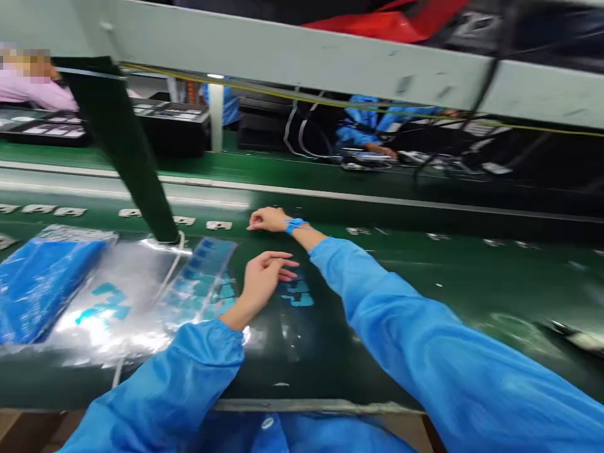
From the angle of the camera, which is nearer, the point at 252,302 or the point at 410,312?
the point at 410,312

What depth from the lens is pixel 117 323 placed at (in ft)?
0.913

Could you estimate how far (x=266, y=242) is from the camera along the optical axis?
1.785 ft

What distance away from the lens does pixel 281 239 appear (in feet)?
1.893

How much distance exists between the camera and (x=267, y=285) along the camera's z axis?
1.102 ft

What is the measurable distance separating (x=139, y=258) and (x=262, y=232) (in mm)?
324

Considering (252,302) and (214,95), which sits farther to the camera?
(214,95)

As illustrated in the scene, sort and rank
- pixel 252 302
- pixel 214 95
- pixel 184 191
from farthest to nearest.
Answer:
pixel 184 191 → pixel 214 95 → pixel 252 302

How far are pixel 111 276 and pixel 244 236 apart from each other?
0.327 metres

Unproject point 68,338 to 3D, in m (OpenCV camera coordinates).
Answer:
(-0.376, 0.247, 0.239)

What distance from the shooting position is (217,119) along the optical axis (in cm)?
73.6

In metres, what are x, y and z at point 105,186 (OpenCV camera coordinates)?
(-0.595, -0.163, 0.476)

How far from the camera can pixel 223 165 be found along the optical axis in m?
1.064

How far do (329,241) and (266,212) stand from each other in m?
0.194

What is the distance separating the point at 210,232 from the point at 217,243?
0.061 metres

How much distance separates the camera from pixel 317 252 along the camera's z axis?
402mm

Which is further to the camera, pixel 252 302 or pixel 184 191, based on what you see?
pixel 184 191

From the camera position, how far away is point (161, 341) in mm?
281

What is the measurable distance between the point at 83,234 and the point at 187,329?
387 mm

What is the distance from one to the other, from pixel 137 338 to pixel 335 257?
1.262ft

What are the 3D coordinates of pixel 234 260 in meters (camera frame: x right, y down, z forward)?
(-0.163, 0.111, 0.454)

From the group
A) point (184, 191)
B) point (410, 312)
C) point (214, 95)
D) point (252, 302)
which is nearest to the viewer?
point (410, 312)

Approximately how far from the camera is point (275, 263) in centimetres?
37.0
